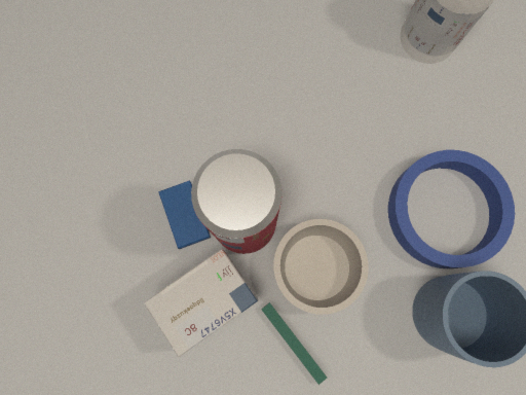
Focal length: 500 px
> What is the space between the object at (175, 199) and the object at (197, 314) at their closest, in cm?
~1.9 centimeters
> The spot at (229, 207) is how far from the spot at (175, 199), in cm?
~13.7 centimeters
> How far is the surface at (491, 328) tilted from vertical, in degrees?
~2°
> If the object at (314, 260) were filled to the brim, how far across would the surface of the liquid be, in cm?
~6.2 centimeters
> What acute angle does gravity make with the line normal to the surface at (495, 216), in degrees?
~90°
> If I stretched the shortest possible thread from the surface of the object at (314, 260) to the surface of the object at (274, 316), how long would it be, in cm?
~1.5 centimeters
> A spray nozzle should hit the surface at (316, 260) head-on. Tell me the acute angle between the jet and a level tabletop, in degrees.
~90°
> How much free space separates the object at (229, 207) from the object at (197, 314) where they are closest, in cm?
~0.3 centimeters
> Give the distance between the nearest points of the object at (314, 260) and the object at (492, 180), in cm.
~3.5 centimeters
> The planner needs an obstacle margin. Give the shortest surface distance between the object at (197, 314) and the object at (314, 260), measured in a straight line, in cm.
~1.8 centimeters
